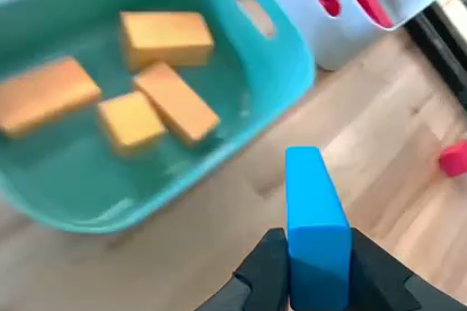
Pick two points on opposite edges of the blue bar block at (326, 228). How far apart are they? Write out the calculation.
True size ≈ 1.5 cm
Endpoints: (285, 229), (350, 228)
Apparent size = √((350 - 285)² + (229 - 228)²) = 65 px
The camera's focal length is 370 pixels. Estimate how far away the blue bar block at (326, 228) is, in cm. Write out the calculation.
Depth = focal length · true size / apparent size = 370 · 1.5 / 65 = 8.5 cm
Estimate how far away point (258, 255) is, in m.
0.085
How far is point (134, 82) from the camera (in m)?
0.257
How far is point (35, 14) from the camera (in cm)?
21.8
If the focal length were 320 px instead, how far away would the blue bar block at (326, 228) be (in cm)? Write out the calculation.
Depth = focal length · true size / apparent size = 320 · 1.5 / 65 = 7.4 cm
